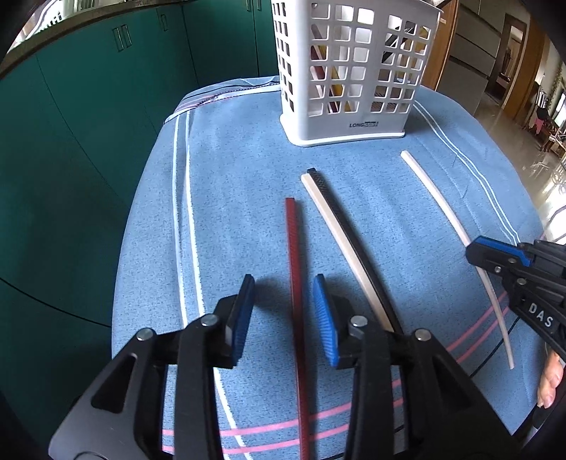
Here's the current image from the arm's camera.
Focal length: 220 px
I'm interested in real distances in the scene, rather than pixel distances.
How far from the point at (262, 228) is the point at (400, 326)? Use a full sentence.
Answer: The Euclidean distance from the point at (400, 326) to the point at (262, 228) measures 4.5 inches.
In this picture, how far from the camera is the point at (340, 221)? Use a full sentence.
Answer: In this image, the depth of the point at (340, 221) is roughly 6.0 inches.
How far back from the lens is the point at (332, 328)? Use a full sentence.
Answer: The camera is separated from the point at (332, 328) by 2.9 inches.
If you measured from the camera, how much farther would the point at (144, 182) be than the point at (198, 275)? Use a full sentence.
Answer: The depth of the point at (144, 182) exceeds that of the point at (198, 275) by 1.9 inches.
